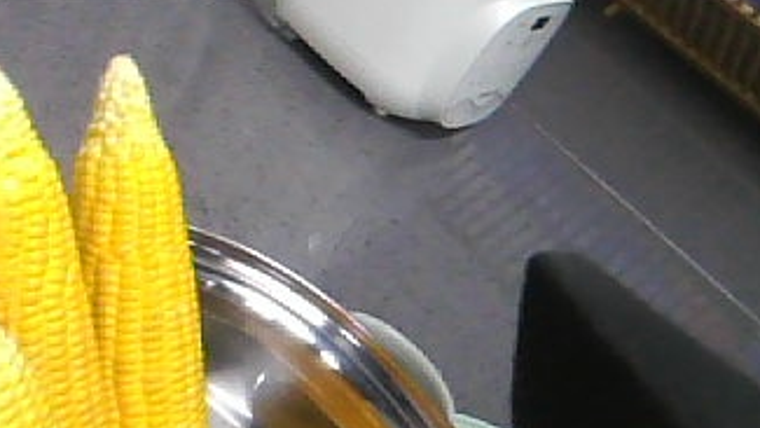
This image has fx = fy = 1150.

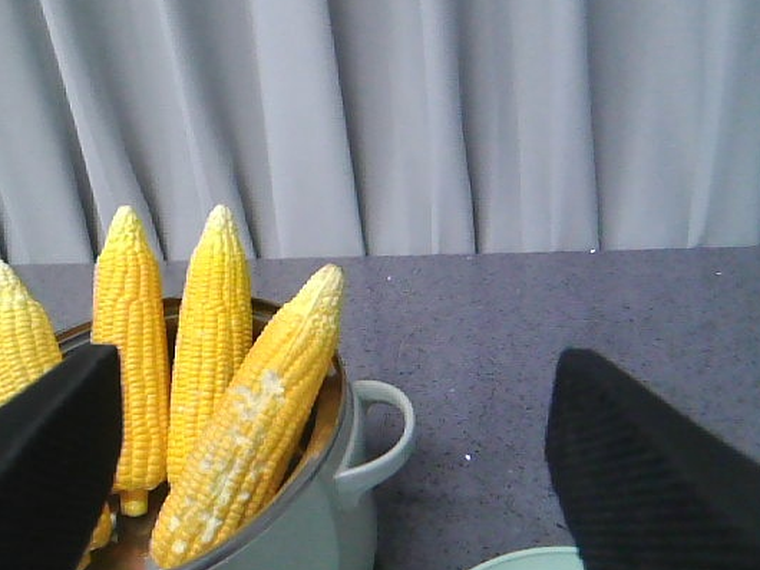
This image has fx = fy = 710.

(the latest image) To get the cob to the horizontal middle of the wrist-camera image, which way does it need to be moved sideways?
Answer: right
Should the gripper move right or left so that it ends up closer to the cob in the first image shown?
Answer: left
